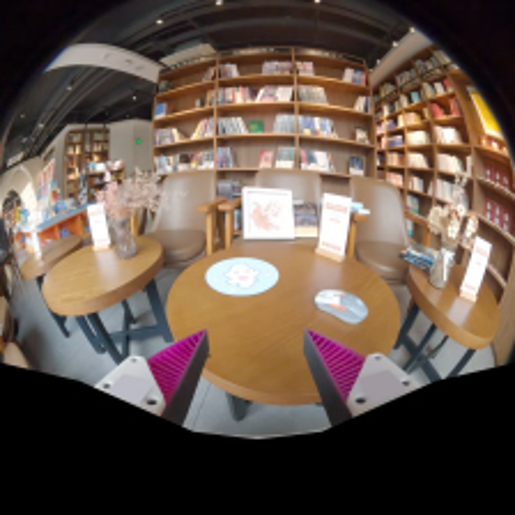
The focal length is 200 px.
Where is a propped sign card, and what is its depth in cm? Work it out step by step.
Location: (270, 217)
Edge pixels: (242, 212), (293, 212)
Apparent size = 293 − 242 = 51 px
True size ≈ 29.0 cm
Distance from the camera = focal length × true size ÷ apparent size = 200 × 29.0 ÷ 51 = 113.7 cm
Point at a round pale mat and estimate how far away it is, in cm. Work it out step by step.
Location: (242, 277)
Edge pixels: (205, 277), (277, 277)
Apparent size = 277 − 205 = 72 px
True size ≈ 19.3 cm
Distance from the camera = focal length × true size ÷ apparent size = 200 × 19.3 ÷ 72 = 53.6 cm
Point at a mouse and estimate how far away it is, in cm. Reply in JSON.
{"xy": [341, 304], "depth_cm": 38.7}
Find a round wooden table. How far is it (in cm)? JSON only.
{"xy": [231, 334], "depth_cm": 34.8}
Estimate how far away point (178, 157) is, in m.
2.059
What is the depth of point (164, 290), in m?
1.363
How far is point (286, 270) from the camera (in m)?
0.582
